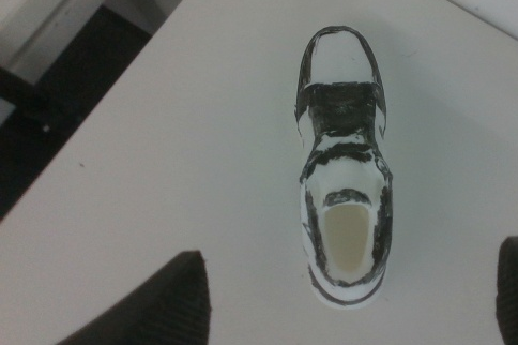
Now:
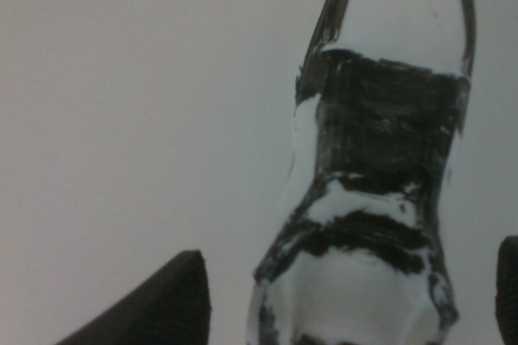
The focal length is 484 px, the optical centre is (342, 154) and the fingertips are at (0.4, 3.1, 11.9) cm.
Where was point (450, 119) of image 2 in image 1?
[371, 100]
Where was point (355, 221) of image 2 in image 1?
[337, 147]
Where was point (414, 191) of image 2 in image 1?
[361, 131]
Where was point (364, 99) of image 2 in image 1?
[329, 101]
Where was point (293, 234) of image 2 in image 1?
[312, 157]
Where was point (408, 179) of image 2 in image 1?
[357, 127]
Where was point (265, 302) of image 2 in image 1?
[307, 189]
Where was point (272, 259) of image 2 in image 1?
[305, 168]
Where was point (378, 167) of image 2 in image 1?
[342, 126]
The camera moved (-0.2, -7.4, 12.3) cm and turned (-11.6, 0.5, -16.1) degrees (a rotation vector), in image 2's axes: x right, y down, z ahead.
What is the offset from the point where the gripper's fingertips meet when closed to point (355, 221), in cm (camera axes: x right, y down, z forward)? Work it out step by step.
In image 1: (337, 147)
Lens distortion: small
With the camera's turn undone = (337, 147) rotated by (11.6, -0.5, 16.1) degrees = (349, 47)
Parallax in y = 47 - 221 = -174 px
Pixels from centre = 47 - 154 = -107 px
Depth = (focal length × move down - pixels from centre × move ahead) / parallax = (484 × (-7.4) - (-107) × 12.3) / (-174) = (-3581.6 - (-1316.1)) / (-174) = -2265.5 / (-174) = 13.0 cm
Right of the camera = (x - centre x) × depth / focal length = (355 - 342) × 13.0 / 484 = 0.3 cm
Down from the camera = (y - centre y) × depth / focal length = (221 - 154) × 13.0 / 484 = 1.8 cm
From the fingertips = (right, down, depth) - fingertips = (0.3, 1.8, 13.0) - (0.4, 3.1, 11.9) = (-0.1, -1.3, 1.1) cm
Would closing now pinch that exact spot? maybe
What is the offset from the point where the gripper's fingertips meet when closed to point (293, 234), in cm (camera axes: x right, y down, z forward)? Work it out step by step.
In image 1: (312, 157)
Lens distortion: small
With the camera's turn undone = (312, 157) rotated by (11.6, -0.5, 16.1) degrees = (321, 50)
Parallax in y = 50 - 234 = -184 px
Pixels from centre = 50 - 154 = -104 px
Depth = (focal length × move down - pixels from centre × move ahead) / parallax = (484 × (-7.4) - (-104) × 12.3) / (-184) = (-3581.6 - (-1279.2)) / (-184) = -2302.4 / (-184) = 12.5 cm
Right of the camera = (x - centre x) × depth / focal length = (293 - 342) × 12.5 / 484 = -1.3 cm
Down from the camera = (y - centre y) × depth / focal length = (234 - 154) × 12.5 / 484 = 2.1 cm
From the fingertips = (right, down, depth) - fingertips = (-1.3, 2.1, 12.5) - (0.4, 3.1, 11.9) = (-1.7, -1.0, 0.6) cm
Would closing now pinch that exact spot? maybe
